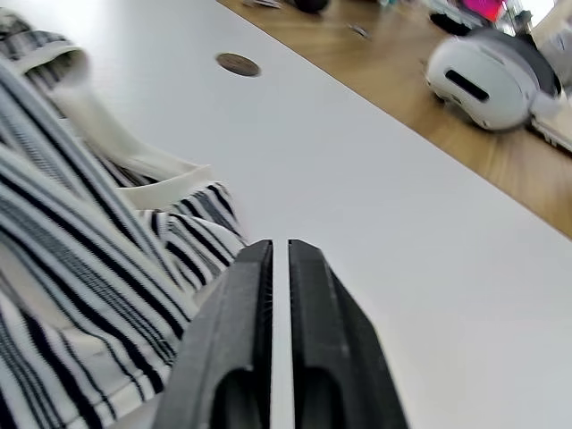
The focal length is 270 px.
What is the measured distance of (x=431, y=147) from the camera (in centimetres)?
34.8

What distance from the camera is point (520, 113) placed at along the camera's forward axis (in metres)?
0.387

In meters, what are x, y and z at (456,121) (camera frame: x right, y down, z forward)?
(0.280, -0.176, 0.441)

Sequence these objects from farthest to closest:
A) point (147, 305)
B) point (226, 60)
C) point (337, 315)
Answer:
point (226, 60)
point (147, 305)
point (337, 315)

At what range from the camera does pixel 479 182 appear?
13.11 inches

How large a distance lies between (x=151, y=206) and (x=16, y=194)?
5.6 cm

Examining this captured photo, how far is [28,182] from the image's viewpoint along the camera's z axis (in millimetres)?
126

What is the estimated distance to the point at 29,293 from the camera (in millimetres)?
112

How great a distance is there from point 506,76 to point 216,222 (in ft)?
1.507

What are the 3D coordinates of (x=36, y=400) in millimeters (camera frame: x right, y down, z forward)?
(-88, 61, 94)

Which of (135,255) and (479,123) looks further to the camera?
(479,123)

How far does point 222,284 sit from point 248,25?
1.556ft

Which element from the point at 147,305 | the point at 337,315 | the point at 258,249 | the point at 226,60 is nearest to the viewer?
the point at 337,315

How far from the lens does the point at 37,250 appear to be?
0.118 m

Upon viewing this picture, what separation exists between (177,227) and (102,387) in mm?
75

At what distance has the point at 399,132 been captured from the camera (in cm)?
34.6

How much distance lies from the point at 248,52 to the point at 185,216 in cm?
30.0

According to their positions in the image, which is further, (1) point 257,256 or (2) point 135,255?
(2) point 135,255

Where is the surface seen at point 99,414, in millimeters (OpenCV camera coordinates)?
(-67, 68, 98)

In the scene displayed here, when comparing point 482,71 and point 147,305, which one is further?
point 482,71

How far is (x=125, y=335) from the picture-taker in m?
0.116

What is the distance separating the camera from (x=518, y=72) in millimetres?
372

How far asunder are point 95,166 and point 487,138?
528mm
